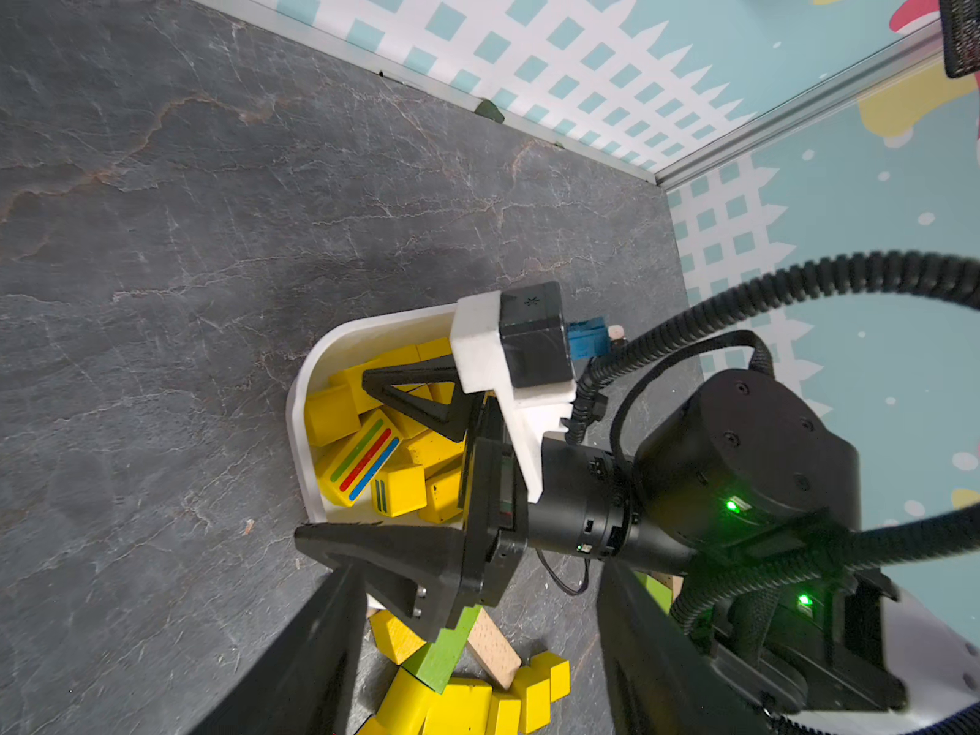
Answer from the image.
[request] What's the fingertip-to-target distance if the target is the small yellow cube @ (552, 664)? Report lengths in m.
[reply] I estimate 0.344 meters.
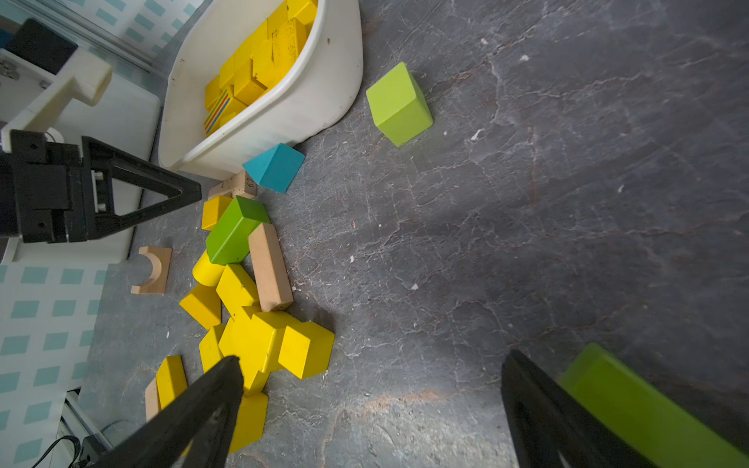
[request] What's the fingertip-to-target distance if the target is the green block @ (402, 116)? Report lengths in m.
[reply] I estimate 0.135 meters.
